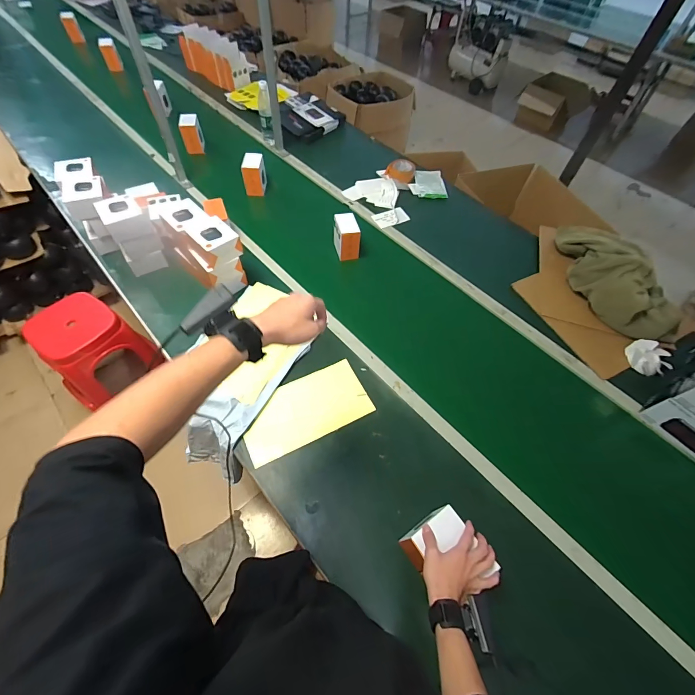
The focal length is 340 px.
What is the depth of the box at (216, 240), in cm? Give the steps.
Edge pixels: (202, 218), (221, 265)
True size ~ 13.9 cm
Apparent size = sqrt((221 - 202)**2 + (265 - 218)**2) = 51 px
Depth = focal length * true size / apparent size = 340 * 13.9 / 51 = 92.7 cm
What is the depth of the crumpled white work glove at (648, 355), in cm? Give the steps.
Edge pixels: (624, 354), (671, 354)
True size ~ 13.7 cm
Apparent size = 671 - 624 = 47 px
Depth = focal length * true size / apparent size = 340 * 13.7 / 47 = 99.1 cm
